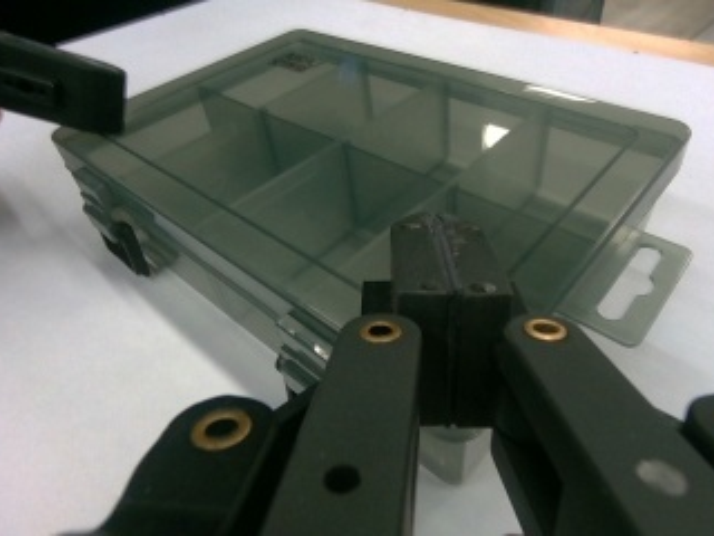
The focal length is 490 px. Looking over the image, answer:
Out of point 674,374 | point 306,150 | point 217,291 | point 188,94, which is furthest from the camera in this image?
point 188,94

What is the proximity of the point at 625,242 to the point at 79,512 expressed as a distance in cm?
16.4

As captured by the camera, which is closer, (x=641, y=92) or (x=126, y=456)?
(x=126, y=456)

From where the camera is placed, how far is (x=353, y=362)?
64 mm

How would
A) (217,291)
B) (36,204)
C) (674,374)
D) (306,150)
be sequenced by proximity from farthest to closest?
(36,204)
(306,150)
(217,291)
(674,374)

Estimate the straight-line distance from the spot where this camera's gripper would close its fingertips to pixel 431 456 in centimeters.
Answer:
4.1

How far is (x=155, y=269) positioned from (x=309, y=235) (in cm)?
6.7

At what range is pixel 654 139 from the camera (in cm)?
15.4

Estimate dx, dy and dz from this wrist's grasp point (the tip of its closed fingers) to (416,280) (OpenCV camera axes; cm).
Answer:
(-0.9, -0.4, -3.2)

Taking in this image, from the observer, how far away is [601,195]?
0.443 feet

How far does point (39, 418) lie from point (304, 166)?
0.114 m

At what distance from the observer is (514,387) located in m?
0.066

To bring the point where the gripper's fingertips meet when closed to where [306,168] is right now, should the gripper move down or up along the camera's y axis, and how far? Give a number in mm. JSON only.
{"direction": "up", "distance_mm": 40}

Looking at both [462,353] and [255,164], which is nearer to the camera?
[462,353]

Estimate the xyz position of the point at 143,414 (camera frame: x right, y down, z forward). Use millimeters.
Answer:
(-64, 45, 153)

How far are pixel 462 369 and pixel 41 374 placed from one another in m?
0.155

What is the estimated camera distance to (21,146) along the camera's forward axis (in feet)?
0.988

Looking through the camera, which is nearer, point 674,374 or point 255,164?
point 674,374

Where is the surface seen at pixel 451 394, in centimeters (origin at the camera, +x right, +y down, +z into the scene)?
(1.6, 2.1, 8.1)

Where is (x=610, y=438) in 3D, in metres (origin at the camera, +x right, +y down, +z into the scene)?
(0.027, 0.018, 0.049)

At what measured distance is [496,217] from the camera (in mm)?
138

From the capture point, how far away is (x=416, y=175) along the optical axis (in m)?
0.157

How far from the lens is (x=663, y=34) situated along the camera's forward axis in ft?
6.748

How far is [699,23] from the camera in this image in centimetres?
210.3

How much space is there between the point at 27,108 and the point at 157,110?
0.048 metres

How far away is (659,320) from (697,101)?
0.173 metres

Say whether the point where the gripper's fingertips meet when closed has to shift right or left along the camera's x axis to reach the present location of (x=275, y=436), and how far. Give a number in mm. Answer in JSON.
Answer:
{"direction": "left", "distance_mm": 28}
